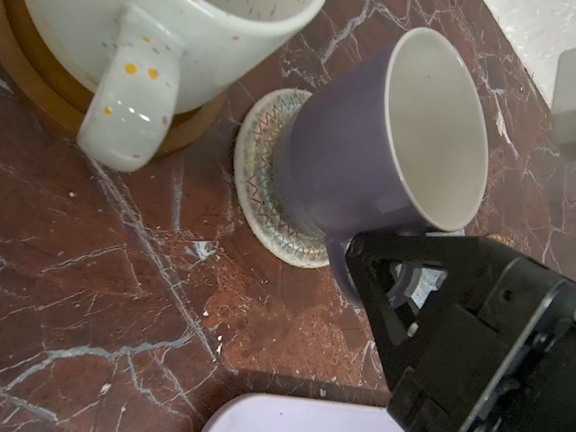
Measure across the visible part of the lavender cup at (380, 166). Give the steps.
Physical size ≈ 11.4 cm
Edge pixels: (301, 226), (477, 94)
Size in pixels = √((477 - 301)² + (226 - 94)²) = 220 px
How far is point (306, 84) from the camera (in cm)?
26.2
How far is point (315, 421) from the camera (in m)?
0.255
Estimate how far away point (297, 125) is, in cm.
20.3
